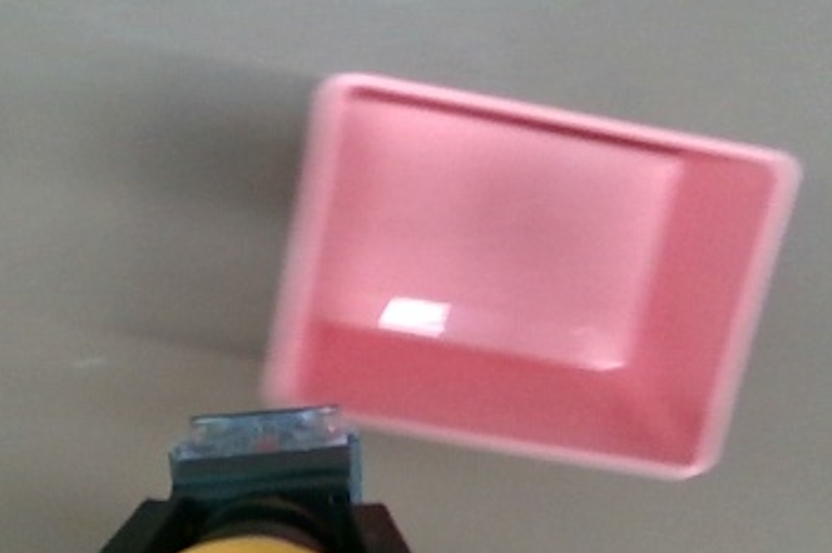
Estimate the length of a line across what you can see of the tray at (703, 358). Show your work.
True size ~ 16.2 cm
Edge pixels: (292, 236), (754, 323)
Size in pixels = sqrt((754 - 292)**2 + (323 - 236)**2) = 470 px
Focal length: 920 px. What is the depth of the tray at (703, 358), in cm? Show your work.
Distance from the camera = focal length * true size / size in pixels = 920 * 16.2 / 470 = 31.7 cm
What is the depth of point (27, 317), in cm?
35.6
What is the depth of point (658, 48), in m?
0.333
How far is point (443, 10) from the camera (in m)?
0.331
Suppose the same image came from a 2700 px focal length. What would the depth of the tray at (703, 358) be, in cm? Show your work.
Distance from the camera = focal length * true size / size in pixels = 2700 * 16.2 / 470 = 93.1 cm
